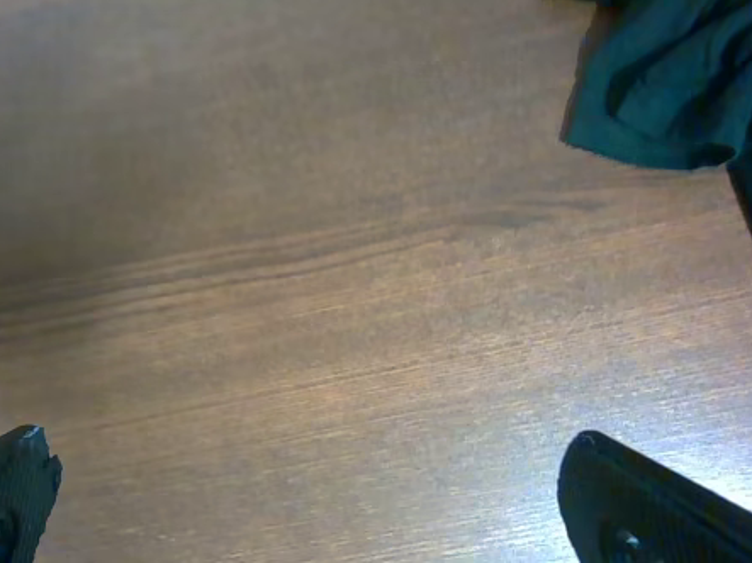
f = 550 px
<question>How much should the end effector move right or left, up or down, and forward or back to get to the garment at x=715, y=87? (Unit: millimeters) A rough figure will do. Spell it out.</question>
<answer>two hundred fifty-six millimetres to the right / twenty-five millimetres up / two hundred eighty-seven millimetres forward</answer>
